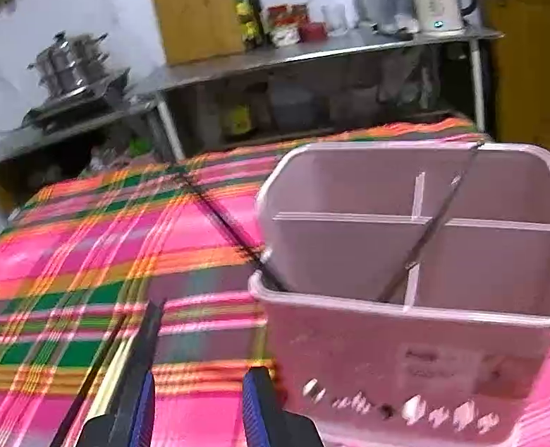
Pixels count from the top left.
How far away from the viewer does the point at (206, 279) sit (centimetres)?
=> ~38.7 centimetres
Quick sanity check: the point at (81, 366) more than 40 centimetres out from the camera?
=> no
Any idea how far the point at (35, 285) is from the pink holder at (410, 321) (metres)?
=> ~0.432 metres
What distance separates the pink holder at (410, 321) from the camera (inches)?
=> ~6.6 inches
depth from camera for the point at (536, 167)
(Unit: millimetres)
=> ~197 millimetres
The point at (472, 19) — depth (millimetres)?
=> ~1252 millimetres
